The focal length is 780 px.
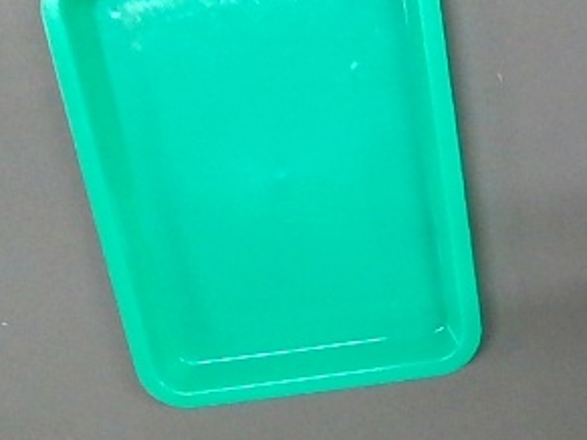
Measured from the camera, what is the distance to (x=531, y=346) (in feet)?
1.946

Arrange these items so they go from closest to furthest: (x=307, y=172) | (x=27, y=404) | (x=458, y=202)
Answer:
1. (x=458, y=202)
2. (x=307, y=172)
3. (x=27, y=404)

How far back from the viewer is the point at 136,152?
599 mm

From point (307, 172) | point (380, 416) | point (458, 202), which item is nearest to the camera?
point (458, 202)

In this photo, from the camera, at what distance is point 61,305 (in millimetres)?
642

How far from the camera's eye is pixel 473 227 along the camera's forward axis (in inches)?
22.67

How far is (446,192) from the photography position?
1.779ft

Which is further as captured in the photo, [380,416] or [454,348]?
[380,416]

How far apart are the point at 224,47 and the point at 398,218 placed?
174 millimetres

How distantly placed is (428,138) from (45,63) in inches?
10.94

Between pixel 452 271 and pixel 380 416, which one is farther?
pixel 380 416

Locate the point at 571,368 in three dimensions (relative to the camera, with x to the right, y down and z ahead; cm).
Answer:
(22.1, 11.8, 59.3)

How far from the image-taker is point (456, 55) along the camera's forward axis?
547 millimetres

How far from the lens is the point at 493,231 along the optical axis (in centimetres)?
57.5

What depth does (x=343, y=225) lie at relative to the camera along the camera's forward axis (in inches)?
23.19

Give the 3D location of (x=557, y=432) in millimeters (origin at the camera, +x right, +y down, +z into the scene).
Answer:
(216, 174, 609)

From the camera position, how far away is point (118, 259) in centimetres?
59.4

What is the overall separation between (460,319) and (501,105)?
0.523ft

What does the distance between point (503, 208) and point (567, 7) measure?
0.495 ft

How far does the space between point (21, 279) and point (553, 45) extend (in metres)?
0.438

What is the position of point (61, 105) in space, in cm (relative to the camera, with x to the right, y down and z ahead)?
(-16.3, -8.2, 60.0)

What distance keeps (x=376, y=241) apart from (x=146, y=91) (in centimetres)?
19.8
